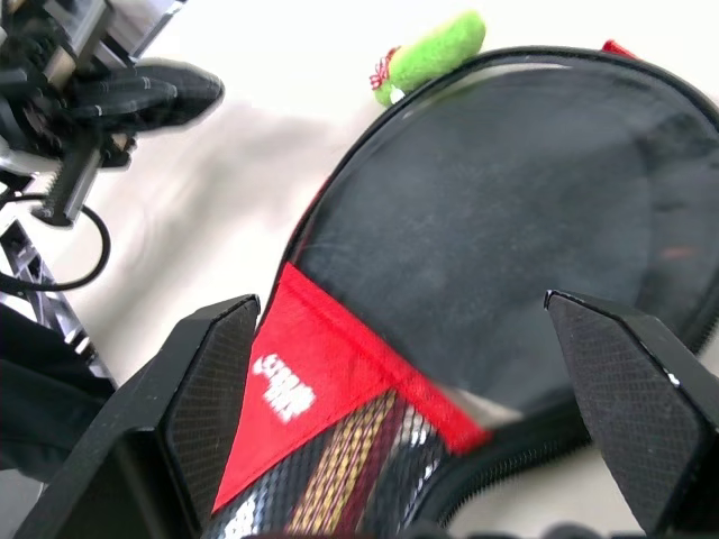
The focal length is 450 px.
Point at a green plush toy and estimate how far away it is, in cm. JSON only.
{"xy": [453, 44], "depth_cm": 21.8}
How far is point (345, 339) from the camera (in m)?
0.189
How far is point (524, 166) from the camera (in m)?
0.193
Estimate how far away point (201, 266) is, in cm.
28.9
